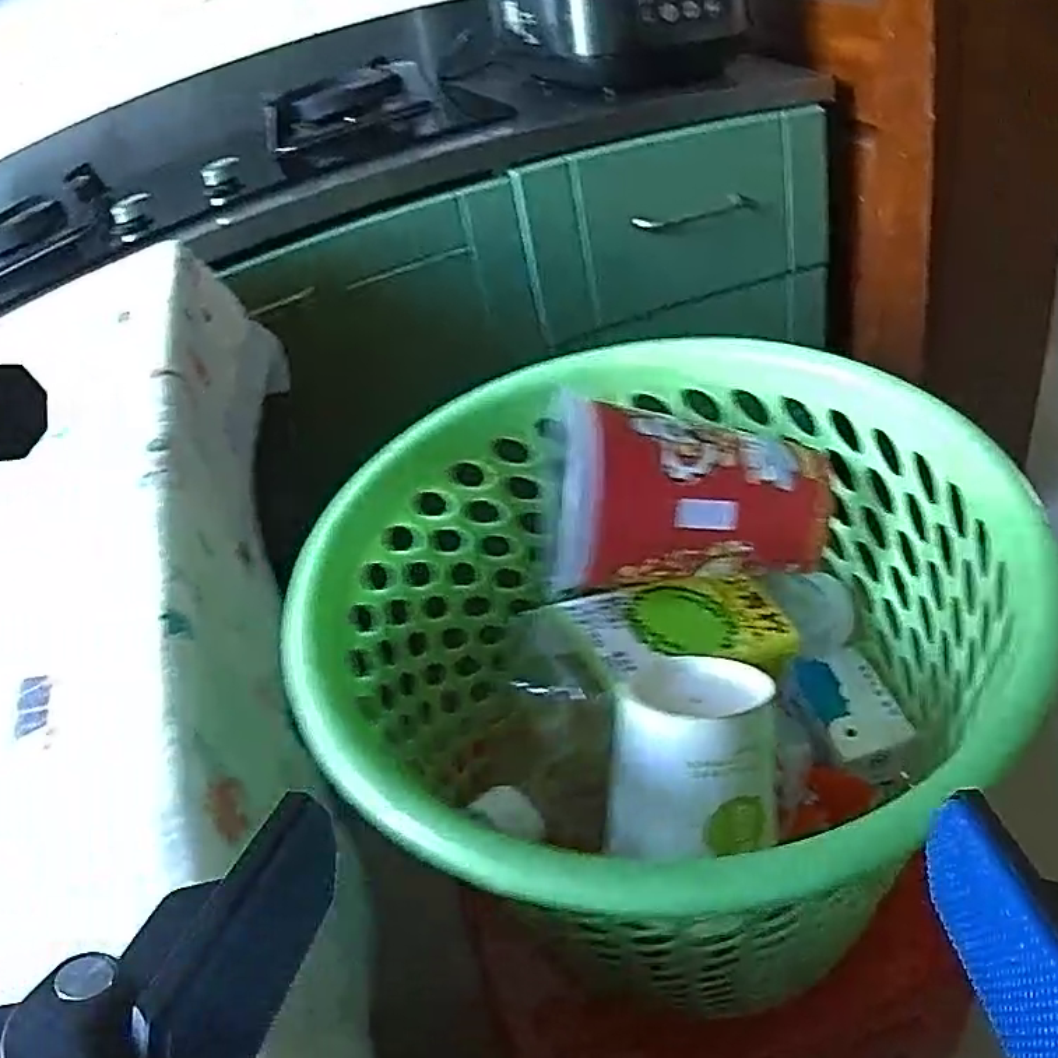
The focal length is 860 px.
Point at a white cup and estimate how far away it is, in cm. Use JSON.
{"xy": [693, 723], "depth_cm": 27.7}
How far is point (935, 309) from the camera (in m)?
0.997
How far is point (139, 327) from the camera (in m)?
0.490
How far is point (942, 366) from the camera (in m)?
1.067
